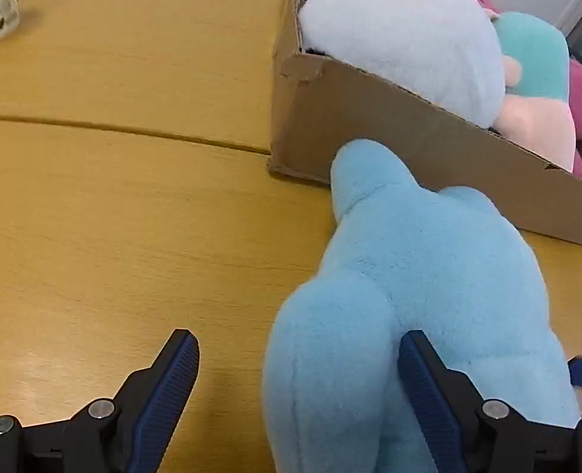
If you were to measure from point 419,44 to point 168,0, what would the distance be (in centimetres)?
29.3

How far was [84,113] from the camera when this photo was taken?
0.215 meters

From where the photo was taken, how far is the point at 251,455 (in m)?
0.146

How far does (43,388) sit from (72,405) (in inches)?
0.66

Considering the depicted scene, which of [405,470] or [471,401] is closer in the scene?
[471,401]

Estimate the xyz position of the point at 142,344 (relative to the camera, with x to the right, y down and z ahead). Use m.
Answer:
(-0.070, 0.051, 0.158)

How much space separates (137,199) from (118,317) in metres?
0.070

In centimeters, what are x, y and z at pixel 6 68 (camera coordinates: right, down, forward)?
(-23.9, -14.0, 21.5)

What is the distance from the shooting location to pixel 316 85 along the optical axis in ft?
0.549

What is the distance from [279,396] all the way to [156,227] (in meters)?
0.125

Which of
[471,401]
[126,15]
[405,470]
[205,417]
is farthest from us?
[126,15]

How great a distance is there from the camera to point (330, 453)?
0.098 metres

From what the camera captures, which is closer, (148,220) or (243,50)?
(148,220)

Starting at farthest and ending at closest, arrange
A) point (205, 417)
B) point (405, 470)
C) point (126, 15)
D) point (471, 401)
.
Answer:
point (126, 15) > point (205, 417) > point (405, 470) > point (471, 401)

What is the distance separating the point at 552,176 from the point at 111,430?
288 millimetres

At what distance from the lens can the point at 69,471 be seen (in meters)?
0.056

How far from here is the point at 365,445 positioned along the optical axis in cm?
10.4

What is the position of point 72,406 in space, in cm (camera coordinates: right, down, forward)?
(-9.8, 7.6, 13.2)

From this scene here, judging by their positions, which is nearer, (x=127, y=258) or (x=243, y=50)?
(x=127, y=258)

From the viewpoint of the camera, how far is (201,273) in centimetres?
18.7

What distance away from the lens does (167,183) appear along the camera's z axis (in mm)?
208

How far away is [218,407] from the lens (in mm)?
154

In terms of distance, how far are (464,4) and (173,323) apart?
243 mm
